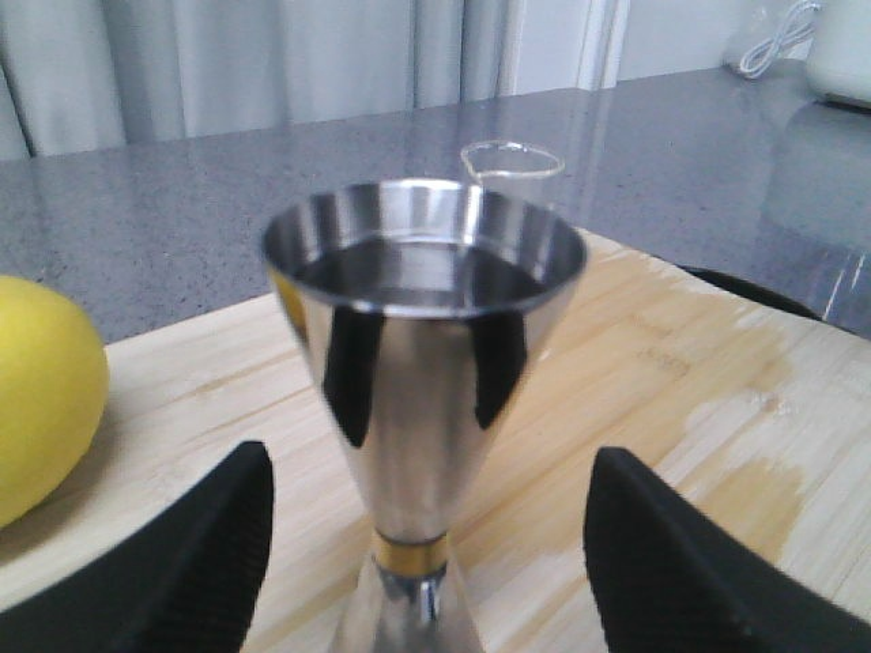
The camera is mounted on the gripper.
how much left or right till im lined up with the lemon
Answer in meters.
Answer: left 0.097 metres
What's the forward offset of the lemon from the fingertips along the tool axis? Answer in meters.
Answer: about 0.061 metres
